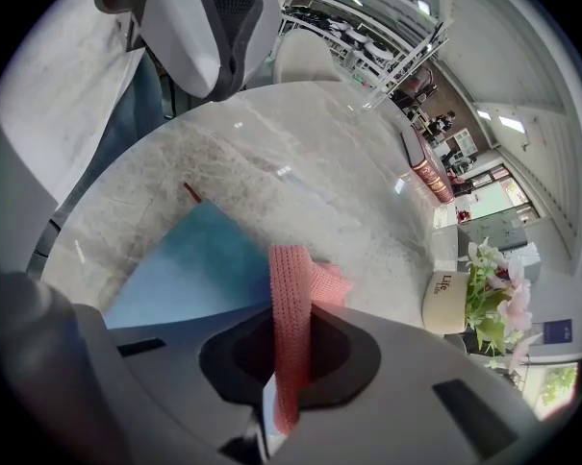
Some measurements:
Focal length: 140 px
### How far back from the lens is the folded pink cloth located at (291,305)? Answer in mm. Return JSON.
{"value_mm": 78}

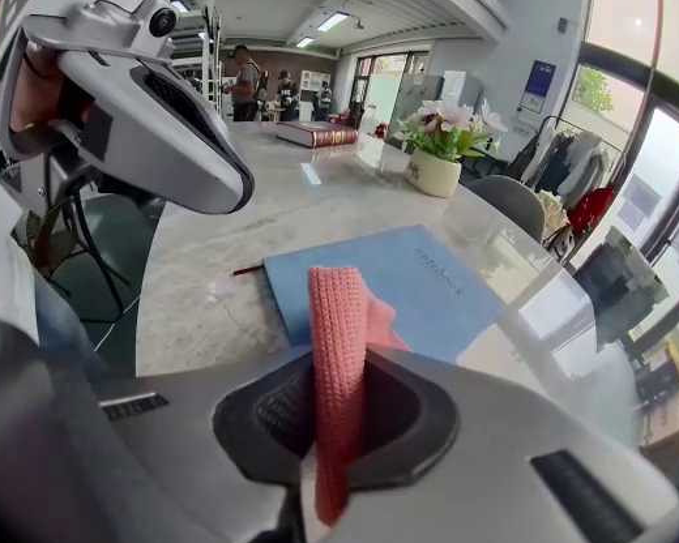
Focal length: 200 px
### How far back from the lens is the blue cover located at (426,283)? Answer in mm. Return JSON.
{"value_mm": 185}

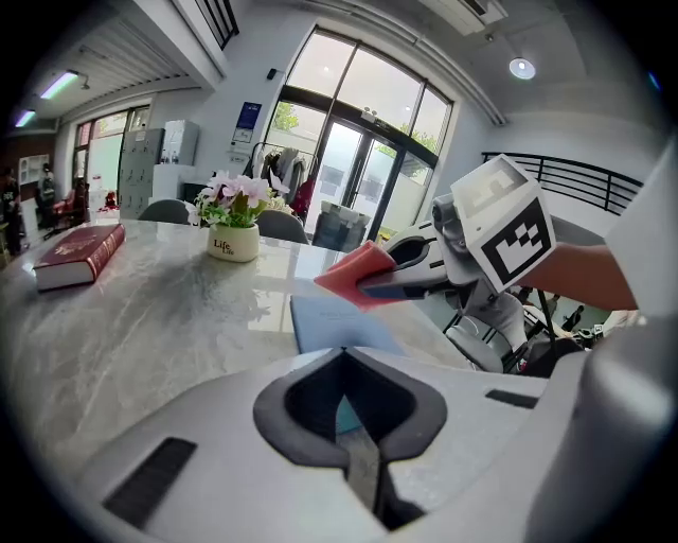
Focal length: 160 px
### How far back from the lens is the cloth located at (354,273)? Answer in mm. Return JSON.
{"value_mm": 176}

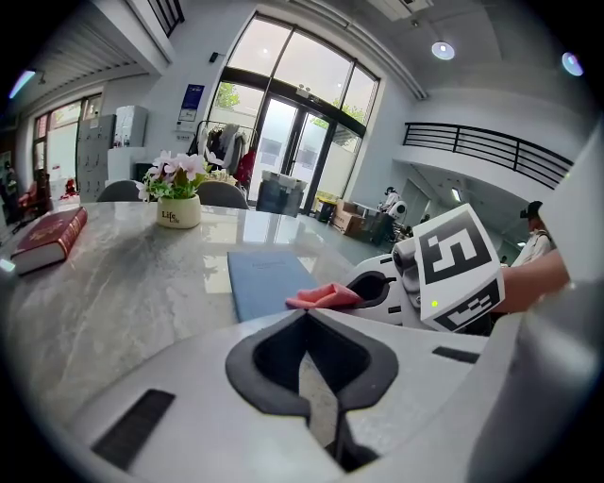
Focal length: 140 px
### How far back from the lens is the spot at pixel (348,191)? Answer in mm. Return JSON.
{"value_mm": 3603}

